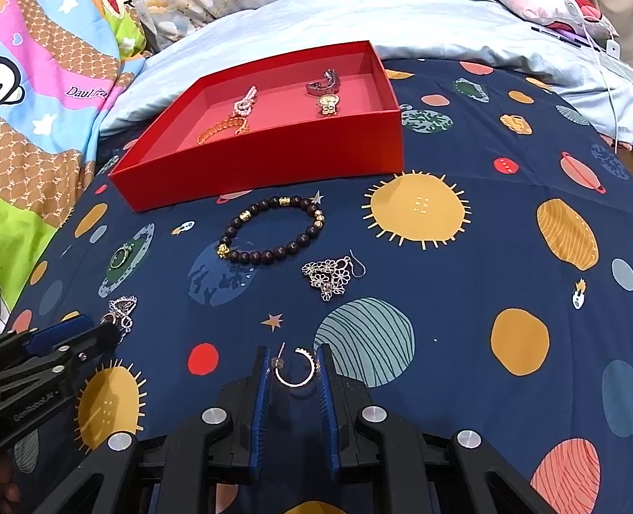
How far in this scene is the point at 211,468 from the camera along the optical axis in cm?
5.7

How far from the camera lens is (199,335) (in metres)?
0.166

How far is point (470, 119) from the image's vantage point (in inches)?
9.84

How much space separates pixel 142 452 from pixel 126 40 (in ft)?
3.783

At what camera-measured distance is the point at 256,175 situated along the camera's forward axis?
8.77 inches

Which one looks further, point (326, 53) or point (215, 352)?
point (326, 53)

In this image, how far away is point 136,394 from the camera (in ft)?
0.486

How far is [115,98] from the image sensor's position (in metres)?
0.502

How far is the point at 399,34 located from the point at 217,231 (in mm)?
430

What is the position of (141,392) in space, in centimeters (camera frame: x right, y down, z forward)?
(-10.2, 7.8, 14.8)

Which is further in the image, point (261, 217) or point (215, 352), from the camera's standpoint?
point (261, 217)

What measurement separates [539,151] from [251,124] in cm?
29.2

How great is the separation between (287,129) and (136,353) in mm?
175

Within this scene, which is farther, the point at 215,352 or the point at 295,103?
the point at 295,103

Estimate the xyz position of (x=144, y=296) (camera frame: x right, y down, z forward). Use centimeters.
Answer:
(-12.1, 2.7, 19.4)

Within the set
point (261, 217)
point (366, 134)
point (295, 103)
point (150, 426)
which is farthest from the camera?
point (295, 103)

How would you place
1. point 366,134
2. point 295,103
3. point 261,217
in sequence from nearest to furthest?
point 366,134 < point 261,217 < point 295,103

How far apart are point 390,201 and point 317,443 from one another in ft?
0.493

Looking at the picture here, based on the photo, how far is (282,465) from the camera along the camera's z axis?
0.378ft

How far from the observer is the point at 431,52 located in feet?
1.127

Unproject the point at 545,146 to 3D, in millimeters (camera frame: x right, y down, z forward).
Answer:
(209, -105, 213)

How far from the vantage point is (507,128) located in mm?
234

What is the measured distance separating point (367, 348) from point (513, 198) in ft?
0.477
